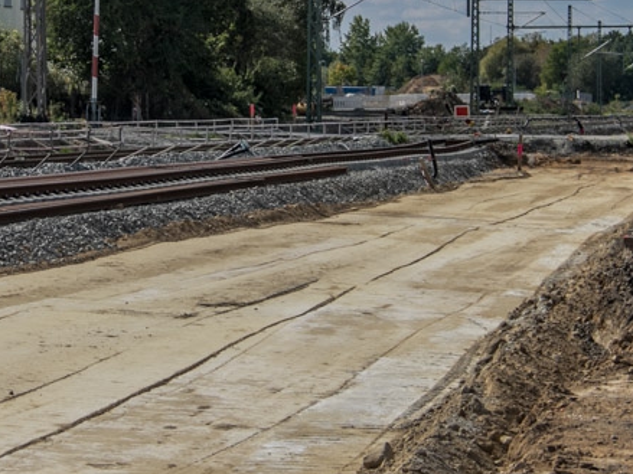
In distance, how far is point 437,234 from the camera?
81.3 feet

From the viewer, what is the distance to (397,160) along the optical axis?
38.6 meters

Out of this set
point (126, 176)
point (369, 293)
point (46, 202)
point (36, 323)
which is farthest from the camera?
point (126, 176)

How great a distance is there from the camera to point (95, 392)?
34.8ft

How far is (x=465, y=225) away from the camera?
26698 mm

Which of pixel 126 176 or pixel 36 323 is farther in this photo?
pixel 126 176

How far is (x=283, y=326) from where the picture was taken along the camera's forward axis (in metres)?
14.2

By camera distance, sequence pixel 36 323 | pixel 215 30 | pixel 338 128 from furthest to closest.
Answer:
pixel 215 30, pixel 338 128, pixel 36 323

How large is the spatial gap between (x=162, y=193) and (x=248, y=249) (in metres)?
4.25

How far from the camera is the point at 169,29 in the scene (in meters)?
62.5

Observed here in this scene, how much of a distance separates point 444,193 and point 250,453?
85.8ft

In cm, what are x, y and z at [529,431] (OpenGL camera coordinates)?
(140, -128, -976)

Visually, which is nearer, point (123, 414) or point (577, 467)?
point (577, 467)

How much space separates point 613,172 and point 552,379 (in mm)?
33749

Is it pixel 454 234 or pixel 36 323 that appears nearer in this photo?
pixel 36 323

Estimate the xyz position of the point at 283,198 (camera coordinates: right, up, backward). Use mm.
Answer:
(-643, 753, -27772)

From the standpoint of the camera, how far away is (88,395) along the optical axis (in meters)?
10.5

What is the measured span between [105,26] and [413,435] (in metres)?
53.6

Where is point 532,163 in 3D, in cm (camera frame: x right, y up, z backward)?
(718, 248, -4861)

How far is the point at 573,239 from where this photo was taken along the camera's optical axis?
81.7 feet

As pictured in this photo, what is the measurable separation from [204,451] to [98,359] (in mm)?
3132

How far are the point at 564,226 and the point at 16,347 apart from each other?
665 inches

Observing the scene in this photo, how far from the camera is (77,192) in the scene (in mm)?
25502
